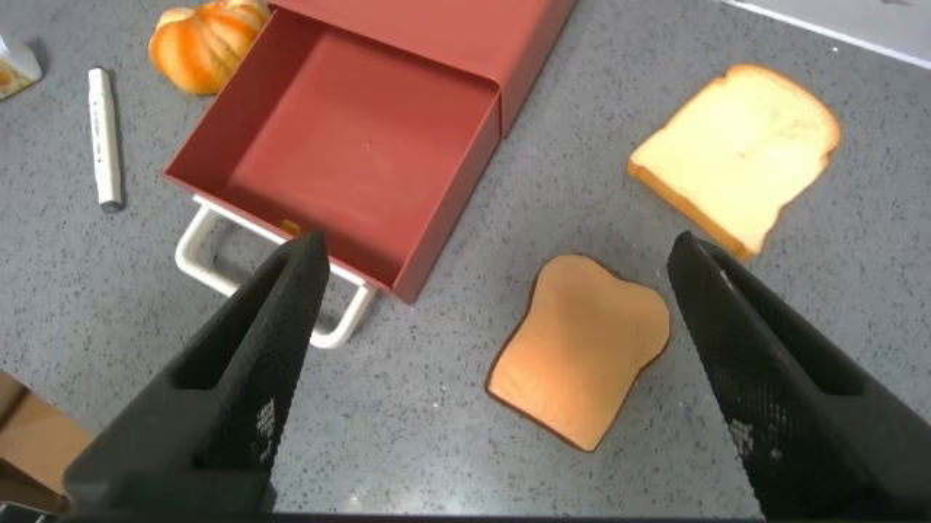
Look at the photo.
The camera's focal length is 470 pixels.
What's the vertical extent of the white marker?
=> 1.5 cm
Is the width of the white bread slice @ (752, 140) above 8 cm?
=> yes
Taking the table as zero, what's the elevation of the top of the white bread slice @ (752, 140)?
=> 2.1 cm
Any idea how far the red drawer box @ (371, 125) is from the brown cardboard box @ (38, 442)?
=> 41.0 cm
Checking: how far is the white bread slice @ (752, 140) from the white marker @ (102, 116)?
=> 53.9 cm
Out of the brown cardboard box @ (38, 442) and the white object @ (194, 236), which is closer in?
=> the white object
